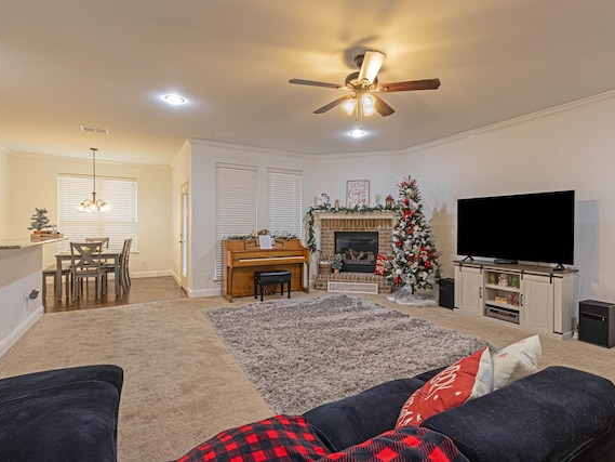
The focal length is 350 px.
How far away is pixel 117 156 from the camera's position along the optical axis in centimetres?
725

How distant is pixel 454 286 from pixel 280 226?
333 centimetres

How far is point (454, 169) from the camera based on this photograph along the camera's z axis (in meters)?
5.53

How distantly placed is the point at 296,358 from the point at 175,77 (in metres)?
2.90

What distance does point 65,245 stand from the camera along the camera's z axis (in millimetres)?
7835

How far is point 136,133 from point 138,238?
3.43 metres

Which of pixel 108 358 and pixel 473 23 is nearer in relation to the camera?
pixel 473 23

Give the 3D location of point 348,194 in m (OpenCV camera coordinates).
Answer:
(0.82, -0.73, 6.86)

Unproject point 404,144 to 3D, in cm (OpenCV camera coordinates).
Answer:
(173, -153, 609)

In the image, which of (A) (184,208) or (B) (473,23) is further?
(A) (184,208)

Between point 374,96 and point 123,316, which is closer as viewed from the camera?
point 374,96

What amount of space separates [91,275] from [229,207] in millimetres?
2468

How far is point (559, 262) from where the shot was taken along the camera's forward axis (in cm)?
382

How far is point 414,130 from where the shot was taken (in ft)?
17.0

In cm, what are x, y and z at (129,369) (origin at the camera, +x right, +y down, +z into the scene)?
(-152, 118, 304)

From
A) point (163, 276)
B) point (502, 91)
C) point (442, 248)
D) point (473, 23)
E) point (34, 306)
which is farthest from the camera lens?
point (163, 276)

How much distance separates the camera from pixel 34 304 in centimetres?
458

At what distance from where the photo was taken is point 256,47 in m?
2.82

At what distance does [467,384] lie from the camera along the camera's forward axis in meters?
1.01

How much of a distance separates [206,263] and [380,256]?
3.10 metres

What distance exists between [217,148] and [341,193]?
2.46 meters

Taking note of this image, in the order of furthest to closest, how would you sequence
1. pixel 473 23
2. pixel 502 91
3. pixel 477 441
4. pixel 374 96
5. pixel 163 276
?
pixel 163 276, pixel 502 91, pixel 374 96, pixel 473 23, pixel 477 441

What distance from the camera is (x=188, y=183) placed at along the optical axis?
6.04 m
